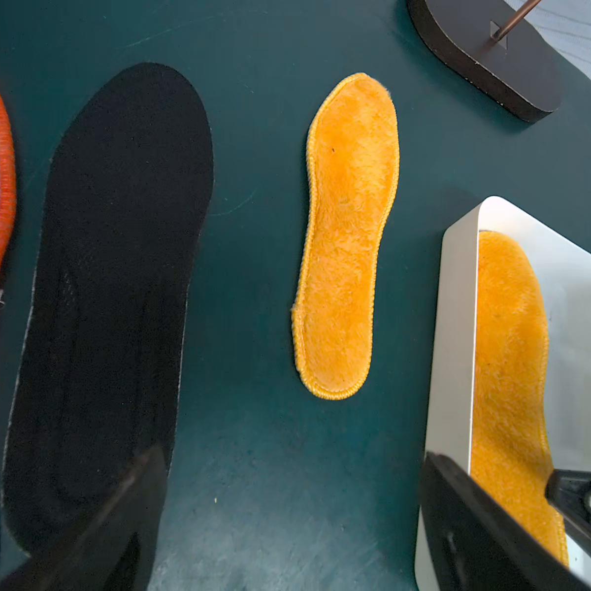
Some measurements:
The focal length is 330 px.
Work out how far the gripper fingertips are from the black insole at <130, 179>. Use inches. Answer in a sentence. The black insole at <130, 179> lies roughly 6.3 inches from the fingertips.
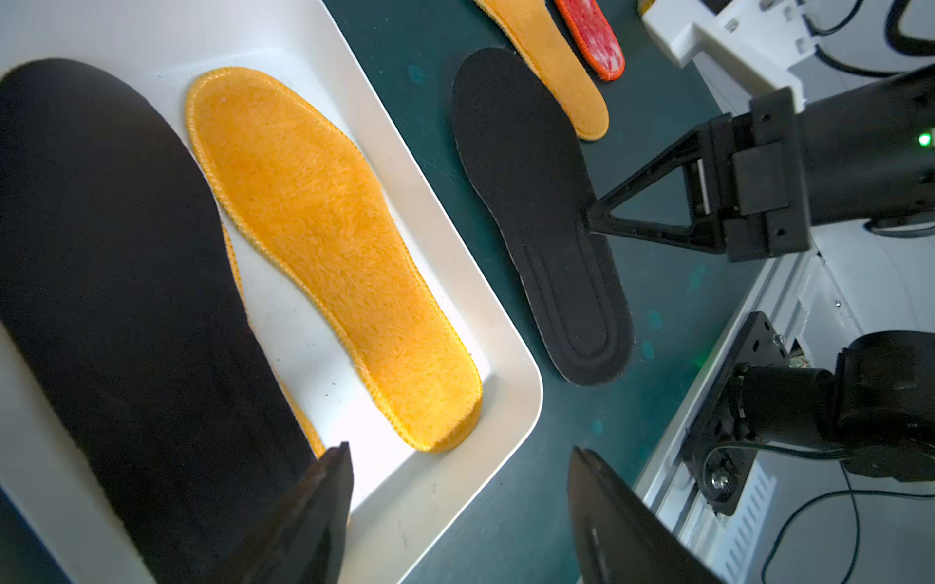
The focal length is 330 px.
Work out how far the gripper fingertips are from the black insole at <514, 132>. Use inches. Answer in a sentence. The black insole at <514, 132> lies roughly 9.0 inches from the fingertips.
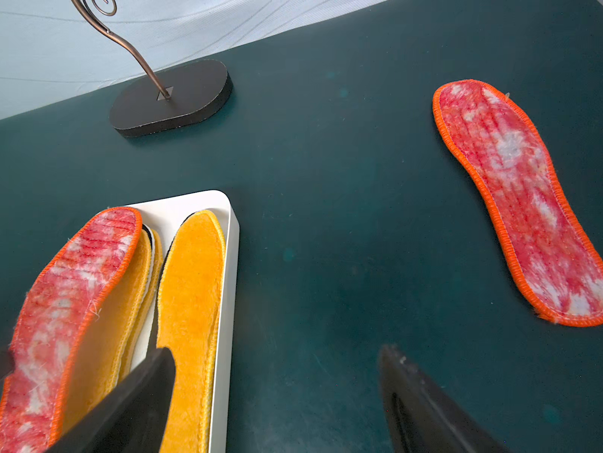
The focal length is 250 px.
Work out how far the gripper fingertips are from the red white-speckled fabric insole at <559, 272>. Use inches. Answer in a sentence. The red white-speckled fabric insole at <559, 272> lies roughly 9.6 inches from the fingertips.
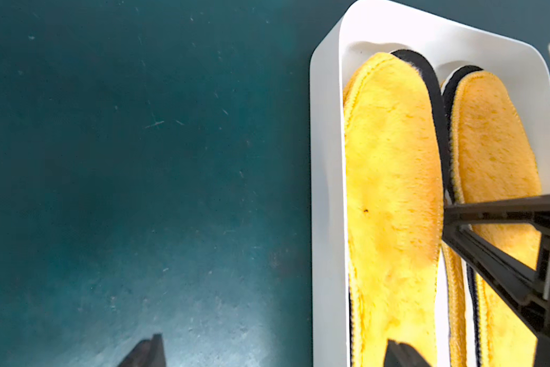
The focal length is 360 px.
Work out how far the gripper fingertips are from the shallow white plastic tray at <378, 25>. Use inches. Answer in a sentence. The shallow white plastic tray at <378, 25> lies roughly 6.9 inches from the fingertips.
